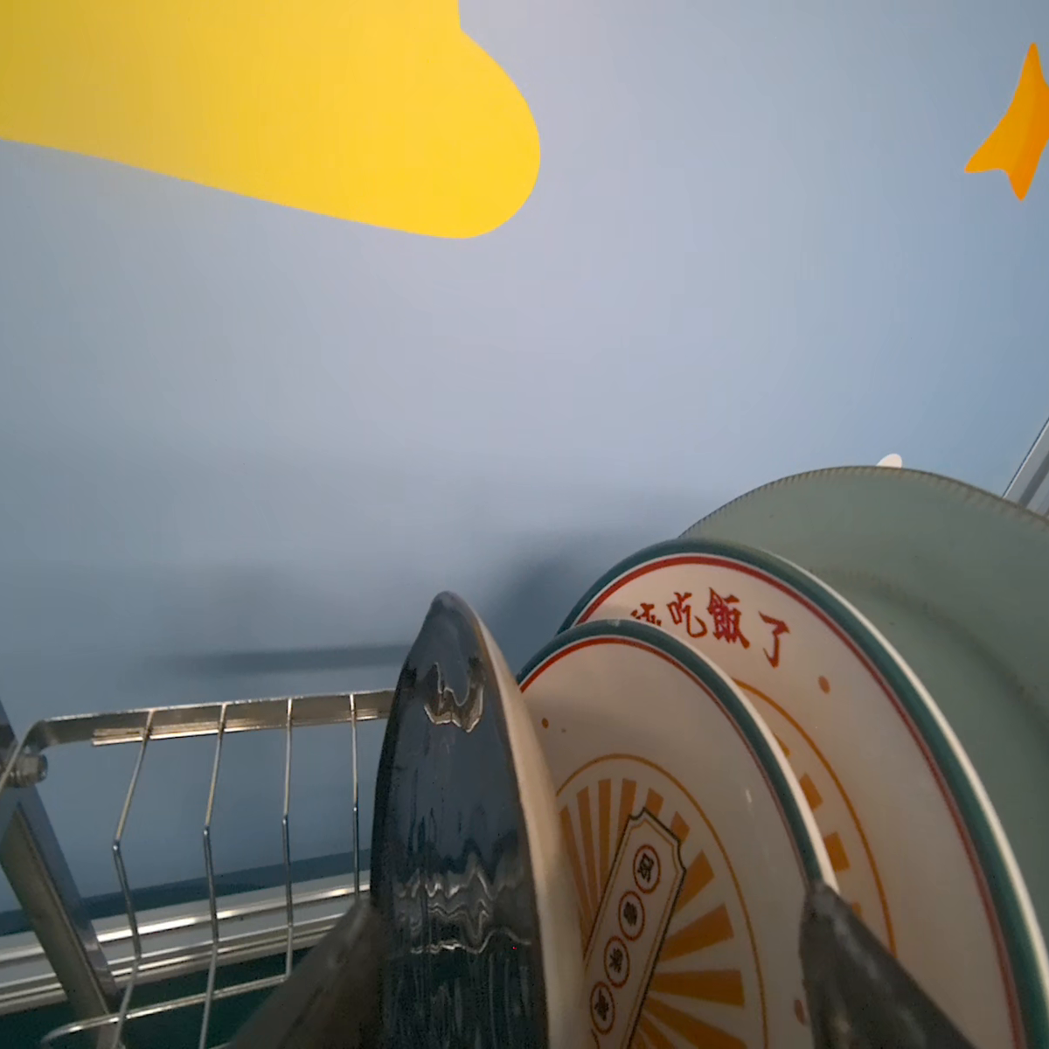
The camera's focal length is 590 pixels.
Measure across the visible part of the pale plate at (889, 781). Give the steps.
True size ≈ 12.4 cm
Edges: (645, 550), (1047, 963)
Size in pixels = √((1047 - 645)² + (963 - 550)²) = 576 px
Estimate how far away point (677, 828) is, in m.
0.14
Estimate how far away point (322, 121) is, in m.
0.22
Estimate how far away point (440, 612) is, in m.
0.16
